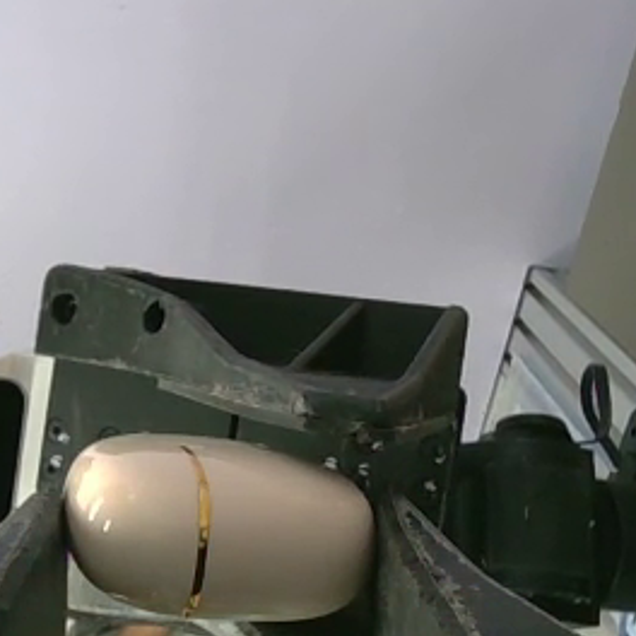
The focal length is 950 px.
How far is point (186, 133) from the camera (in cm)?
65.3
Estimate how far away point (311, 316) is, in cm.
21.3
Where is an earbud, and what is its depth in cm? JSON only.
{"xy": [191, 526], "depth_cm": 12.9}
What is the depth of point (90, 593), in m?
0.14
